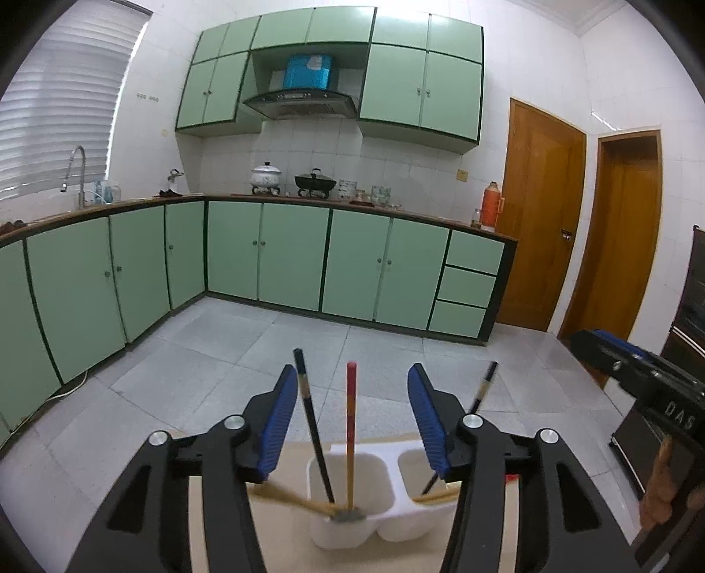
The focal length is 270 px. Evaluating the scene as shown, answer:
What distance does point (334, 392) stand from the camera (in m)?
1.173

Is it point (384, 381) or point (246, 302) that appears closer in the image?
point (384, 381)

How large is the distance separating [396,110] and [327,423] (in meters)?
1.747

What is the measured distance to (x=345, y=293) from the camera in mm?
1744

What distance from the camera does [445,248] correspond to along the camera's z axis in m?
1.545

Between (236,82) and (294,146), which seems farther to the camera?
(294,146)

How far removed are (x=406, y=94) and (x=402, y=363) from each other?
1645 mm

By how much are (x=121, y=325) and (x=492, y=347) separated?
93.00 inches

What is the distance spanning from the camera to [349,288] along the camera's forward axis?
172.8 cm

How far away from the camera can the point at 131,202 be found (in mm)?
996

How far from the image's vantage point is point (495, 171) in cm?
176.9

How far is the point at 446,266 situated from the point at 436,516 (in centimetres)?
154.6

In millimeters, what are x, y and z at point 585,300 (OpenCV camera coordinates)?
(2195, 3, 1846)

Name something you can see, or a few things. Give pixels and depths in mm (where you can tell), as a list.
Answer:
- tan board (291, 467): 303 mm
- white two-compartment holder (388, 525): 169 mm
- black chopstick (314, 423)

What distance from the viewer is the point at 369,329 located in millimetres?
1796

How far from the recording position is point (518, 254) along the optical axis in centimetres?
197.9

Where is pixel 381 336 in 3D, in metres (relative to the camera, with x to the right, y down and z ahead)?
(0.189, 0.236, 1.734)

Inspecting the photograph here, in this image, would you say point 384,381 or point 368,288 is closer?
point 384,381
